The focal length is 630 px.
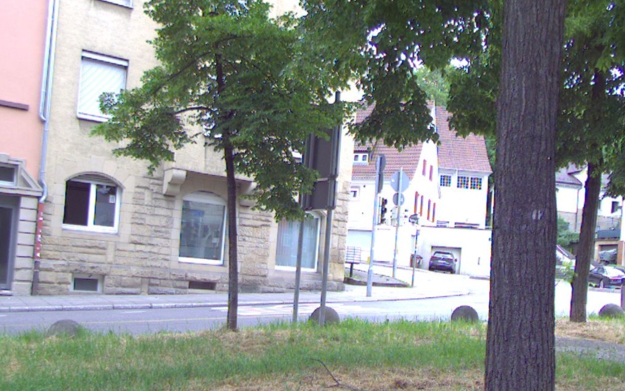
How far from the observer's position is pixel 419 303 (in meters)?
16.6

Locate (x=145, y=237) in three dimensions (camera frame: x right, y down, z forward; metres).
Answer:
(-4.87, 1.17, 17.98)

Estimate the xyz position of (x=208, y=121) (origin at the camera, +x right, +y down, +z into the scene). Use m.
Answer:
(-1.37, -0.91, 8.27)

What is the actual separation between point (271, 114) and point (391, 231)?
4052cm

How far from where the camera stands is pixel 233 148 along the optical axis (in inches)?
342

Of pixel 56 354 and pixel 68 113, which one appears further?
pixel 68 113

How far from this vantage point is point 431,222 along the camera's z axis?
160ft

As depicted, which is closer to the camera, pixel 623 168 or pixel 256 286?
pixel 623 168

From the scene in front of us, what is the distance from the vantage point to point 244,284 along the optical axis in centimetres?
1958

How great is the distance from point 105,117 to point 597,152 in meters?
9.06

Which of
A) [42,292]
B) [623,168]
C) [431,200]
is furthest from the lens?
[431,200]

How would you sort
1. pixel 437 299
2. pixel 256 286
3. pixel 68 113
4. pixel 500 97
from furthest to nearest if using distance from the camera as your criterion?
pixel 256 286 → pixel 437 299 → pixel 68 113 → pixel 500 97

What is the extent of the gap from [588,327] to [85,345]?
8577 mm

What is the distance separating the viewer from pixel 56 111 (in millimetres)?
16881

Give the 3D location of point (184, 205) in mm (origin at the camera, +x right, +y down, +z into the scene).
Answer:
(-3986, 297, 19490)

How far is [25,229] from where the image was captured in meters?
16.2

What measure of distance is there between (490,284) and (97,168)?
15153 millimetres

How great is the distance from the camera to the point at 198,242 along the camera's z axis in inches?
772

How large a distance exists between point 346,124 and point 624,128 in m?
7.17

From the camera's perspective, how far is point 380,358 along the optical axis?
631cm

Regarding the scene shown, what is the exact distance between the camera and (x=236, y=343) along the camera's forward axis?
7101 mm

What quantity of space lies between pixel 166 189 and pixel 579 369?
13986mm

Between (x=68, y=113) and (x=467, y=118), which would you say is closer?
(x=467, y=118)
